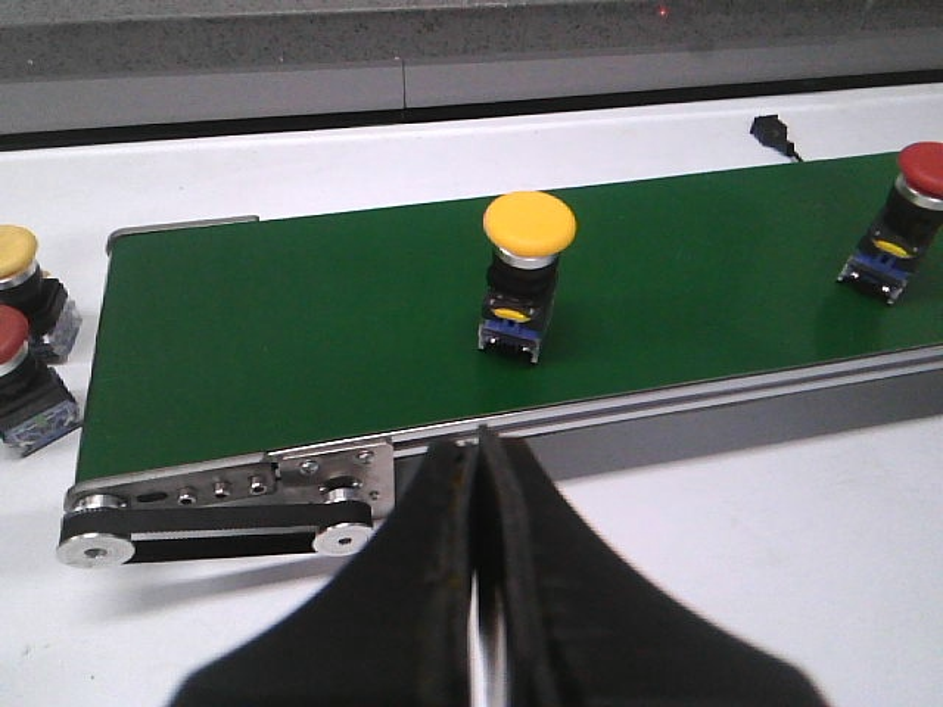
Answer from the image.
What width must the gripper clear to close on the yellow button located at x=532, y=224?
A: 0.9 cm
B: 7.1 cm
C: 3.6 cm
D: 1.9 cm
Answer: C
Let me check the distance from the red button located at x=921, y=161 to the black connector located at x=768, y=128.
A: 25.5 cm
B: 43.1 cm
C: 72.6 cm
Answer: A
